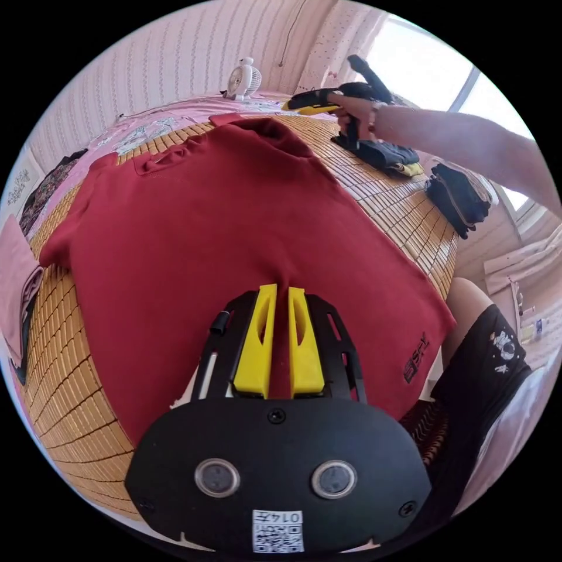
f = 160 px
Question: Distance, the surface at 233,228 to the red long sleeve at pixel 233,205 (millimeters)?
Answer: 42

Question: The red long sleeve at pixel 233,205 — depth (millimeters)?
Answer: 198

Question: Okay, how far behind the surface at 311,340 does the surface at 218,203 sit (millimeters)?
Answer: 114

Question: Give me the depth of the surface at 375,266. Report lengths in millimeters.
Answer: 203

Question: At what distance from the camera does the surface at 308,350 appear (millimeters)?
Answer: 76

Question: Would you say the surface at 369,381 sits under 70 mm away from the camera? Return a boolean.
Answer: False

